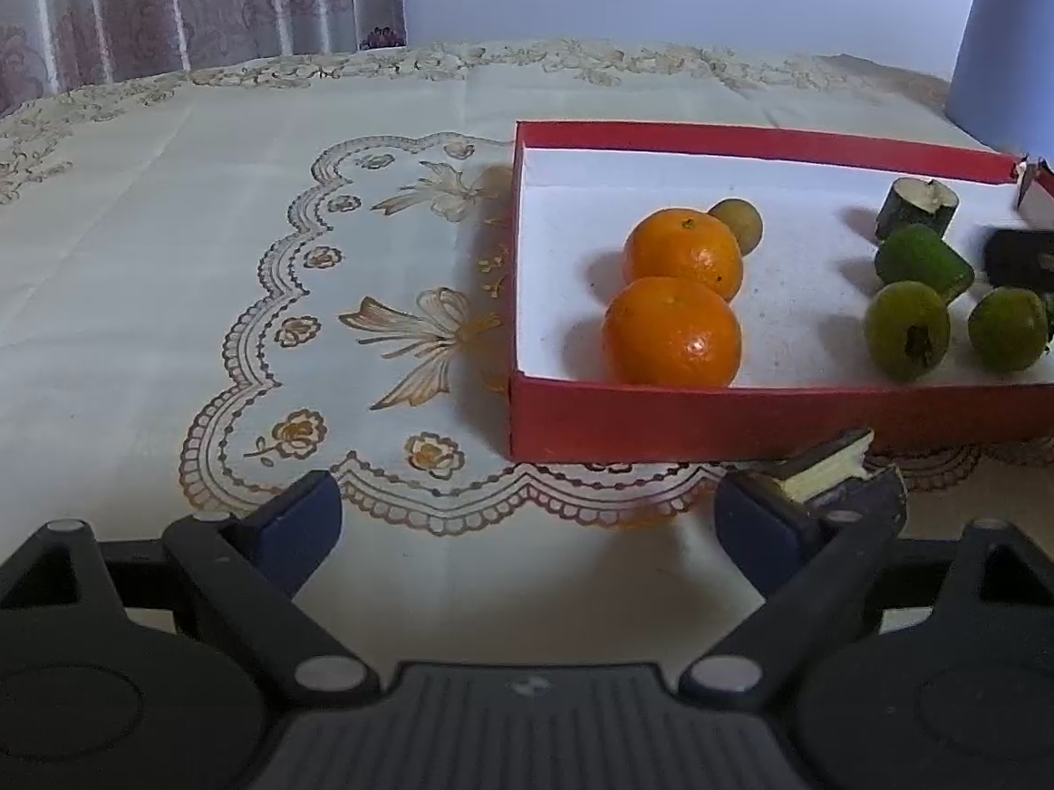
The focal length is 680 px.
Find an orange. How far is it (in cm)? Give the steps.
Position in the image: (672, 332)
Edges: (603, 332), (739, 332)
Apparent size = 739 - 603 = 136 px
Actual size ≈ 4.2 cm
Distance from the camera = focal length × actual size / apparent size = 680 × 4.2 / 136 = 21.0 cm
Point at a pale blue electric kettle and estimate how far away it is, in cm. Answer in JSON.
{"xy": [1034, 82], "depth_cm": 40.1}
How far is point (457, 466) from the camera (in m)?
0.19
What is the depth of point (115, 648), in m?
0.06
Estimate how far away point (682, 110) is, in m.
0.44
